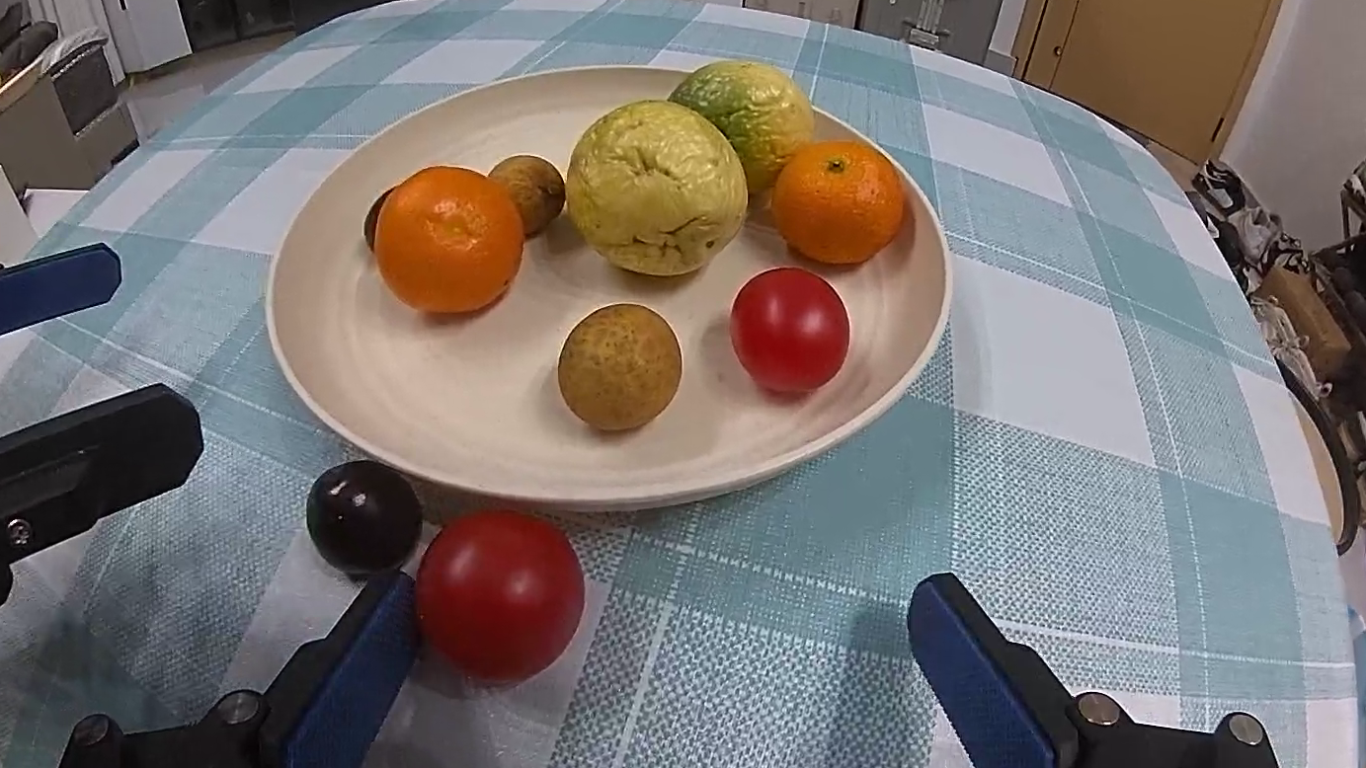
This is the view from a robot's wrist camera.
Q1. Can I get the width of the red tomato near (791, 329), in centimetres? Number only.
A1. 2.8

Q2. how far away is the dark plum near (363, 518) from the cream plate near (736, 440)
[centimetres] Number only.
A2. 8.4

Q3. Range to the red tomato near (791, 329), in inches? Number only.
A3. 5.2

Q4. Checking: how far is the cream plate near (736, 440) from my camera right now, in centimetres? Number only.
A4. 14.0

